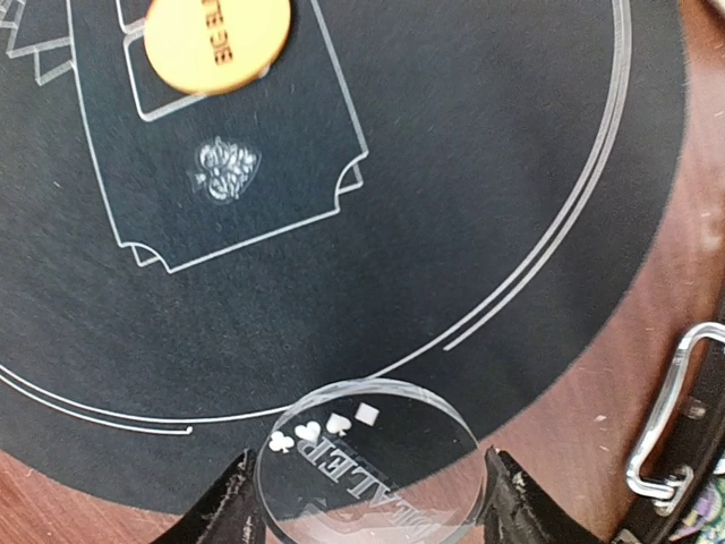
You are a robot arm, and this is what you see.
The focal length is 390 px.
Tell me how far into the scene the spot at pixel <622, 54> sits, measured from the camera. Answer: 12.3 centimetres
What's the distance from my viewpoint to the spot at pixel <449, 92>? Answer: 11.7 centimetres
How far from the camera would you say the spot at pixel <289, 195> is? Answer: 11.5 centimetres
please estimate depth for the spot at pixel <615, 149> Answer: 13.0 centimetres
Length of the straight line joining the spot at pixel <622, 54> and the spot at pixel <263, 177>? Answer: 15.7 centimetres
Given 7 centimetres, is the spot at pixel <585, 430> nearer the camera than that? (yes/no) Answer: no
